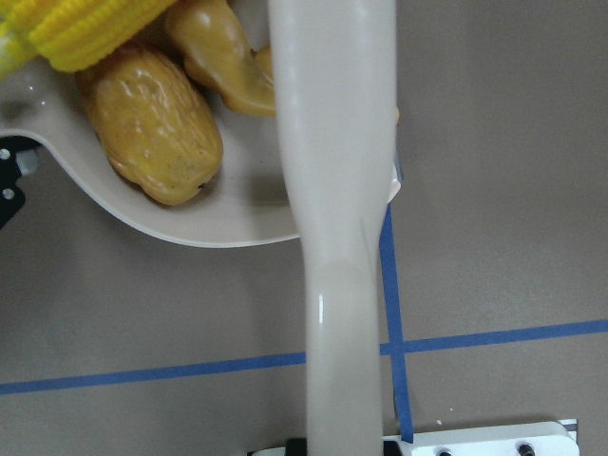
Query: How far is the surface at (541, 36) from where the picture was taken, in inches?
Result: In this image, the depth of the surface at (541, 36) is roughly 10.0 in.
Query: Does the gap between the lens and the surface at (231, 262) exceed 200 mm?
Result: yes
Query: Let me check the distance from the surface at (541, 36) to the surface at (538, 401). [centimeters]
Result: Measured in 3D, the distance from the surface at (541, 36) to the surface at (538, 401) is 25.8 cm.
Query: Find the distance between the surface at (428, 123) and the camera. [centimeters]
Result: Measured from the camera, the surface at (428, 123) is 27.4 cm away.
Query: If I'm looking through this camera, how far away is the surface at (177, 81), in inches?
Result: The surface at (177, 81) has a depth from the camera of 8.9 in.
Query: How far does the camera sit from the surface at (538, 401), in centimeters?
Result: The camera sees the surface at (538, 401) at a depth of 33.2 cm.
